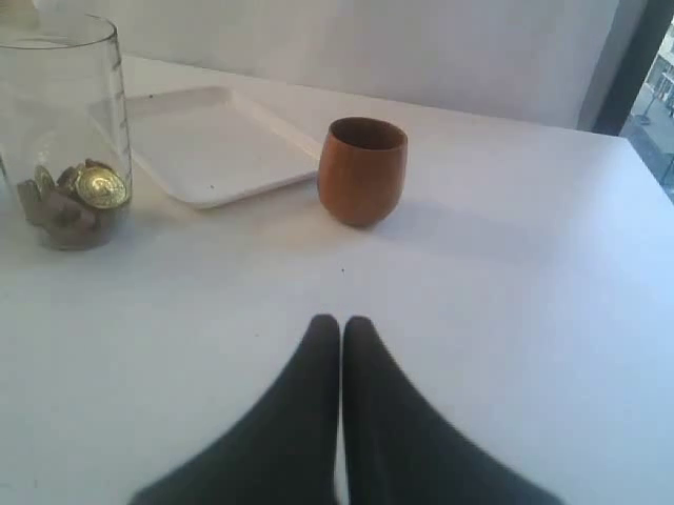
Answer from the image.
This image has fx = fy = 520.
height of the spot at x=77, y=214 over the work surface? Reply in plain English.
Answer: Its height is 33 millimeters.
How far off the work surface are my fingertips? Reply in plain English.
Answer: The tips are 152 millimeters up.
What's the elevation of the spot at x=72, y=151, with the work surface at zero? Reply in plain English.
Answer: Its height is 80 millimeters.
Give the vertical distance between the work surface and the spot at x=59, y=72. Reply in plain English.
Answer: It's 132 millimeters up.
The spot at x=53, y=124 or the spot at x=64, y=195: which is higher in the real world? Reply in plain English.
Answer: The spot at x=53, y=124 is higher.
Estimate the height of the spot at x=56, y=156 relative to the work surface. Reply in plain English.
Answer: It's 77 millimeters up.
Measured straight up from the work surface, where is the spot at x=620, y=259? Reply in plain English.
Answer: Its height is 0 millimeters.
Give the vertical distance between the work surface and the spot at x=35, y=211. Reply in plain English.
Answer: It's 35 millimeters up.
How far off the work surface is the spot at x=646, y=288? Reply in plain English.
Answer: Its height is 0 millimeters.
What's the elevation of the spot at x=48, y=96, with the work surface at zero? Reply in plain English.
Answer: Its height is 118 millimeters.
